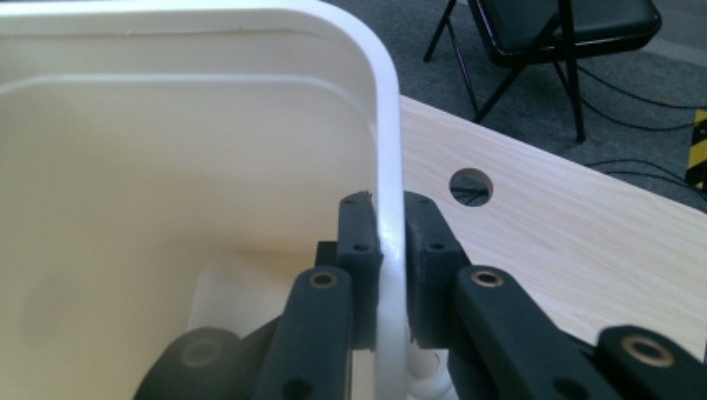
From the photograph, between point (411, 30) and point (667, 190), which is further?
point (411, 30)

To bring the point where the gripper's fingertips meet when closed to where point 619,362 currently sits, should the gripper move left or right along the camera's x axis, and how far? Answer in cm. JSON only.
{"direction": "right", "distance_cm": 3.0}

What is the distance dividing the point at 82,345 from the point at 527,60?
0.914m

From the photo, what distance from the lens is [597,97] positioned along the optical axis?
1236 mm

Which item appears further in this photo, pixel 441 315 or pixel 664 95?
pixel 664 95

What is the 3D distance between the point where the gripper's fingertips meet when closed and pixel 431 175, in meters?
0.328

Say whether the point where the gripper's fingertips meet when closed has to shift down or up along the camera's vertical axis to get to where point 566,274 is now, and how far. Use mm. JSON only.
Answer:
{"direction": "down", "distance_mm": 68}

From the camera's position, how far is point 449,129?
453 mm

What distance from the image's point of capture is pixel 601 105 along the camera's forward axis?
122.2 cm

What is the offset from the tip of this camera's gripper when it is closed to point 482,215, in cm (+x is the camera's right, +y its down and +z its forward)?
(13.7, 0.9, 29.0)

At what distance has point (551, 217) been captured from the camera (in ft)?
1.304

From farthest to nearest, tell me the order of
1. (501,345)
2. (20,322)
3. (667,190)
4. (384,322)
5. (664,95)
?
(664,95)
(667,190)
(20,322)
(384,322)
(501,345)

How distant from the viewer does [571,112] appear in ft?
3.985

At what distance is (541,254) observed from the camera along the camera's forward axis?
382mm

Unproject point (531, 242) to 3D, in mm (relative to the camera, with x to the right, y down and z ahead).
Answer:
(193, 45, 387)

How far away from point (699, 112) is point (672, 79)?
15.1 centimetres

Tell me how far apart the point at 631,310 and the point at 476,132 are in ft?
0.811

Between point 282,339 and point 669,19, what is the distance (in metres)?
1.896

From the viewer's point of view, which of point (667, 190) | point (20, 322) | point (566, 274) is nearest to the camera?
point (20, 322)

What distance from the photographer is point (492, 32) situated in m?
0.852

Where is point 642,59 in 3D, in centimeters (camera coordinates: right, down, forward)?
(104.6, -50.9, 129.1)

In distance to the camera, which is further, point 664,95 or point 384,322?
point 664,95

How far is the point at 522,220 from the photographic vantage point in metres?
0.398

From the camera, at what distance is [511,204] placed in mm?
407

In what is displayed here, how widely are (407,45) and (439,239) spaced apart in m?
1.460

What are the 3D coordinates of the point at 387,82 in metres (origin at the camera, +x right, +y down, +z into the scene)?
(0.011, -0.035, 0.107)
